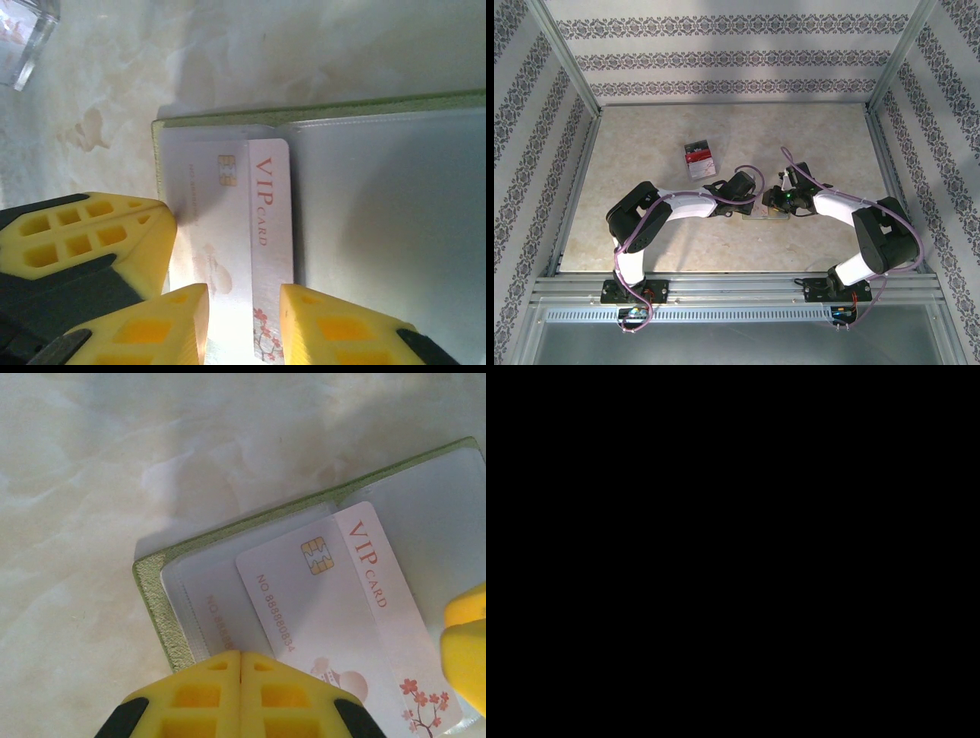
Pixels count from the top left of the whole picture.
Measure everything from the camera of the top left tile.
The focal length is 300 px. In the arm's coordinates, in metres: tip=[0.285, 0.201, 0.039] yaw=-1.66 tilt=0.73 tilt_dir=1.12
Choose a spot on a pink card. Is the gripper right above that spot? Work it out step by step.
Pink card: pixel (266, 221)
Going straight down, the gripper lands at: (281, 272)
Gap right in the picture ≈ -0.007 m
Gap up in the picture ≈ 0.018 m
Picture right, in the arm's axes = (cos(yaw), sin(yaw)) = (cos(-1.66), sin(-1.66)) = (-0.089, -0.996)
Picture up, in the arm's axes = (-sin(yaw), cos(yaw)) = (0.996, -0.089)
Move = gap right × picture right + gap up × picture up = -0.007 × (-0.089, -0.996) + 0.018 × (0.996, -0.089) = (0.019, 0.005) m
New position = tip + move = (0.285, 0.201) + (0.019, 0.005) = (0.304, 0.206) m
Length of the move = √(0.019² + 0.005²) = 0.01965 m
Lined up (within 0.02 m)? 0.01965 < 0.02, so yes
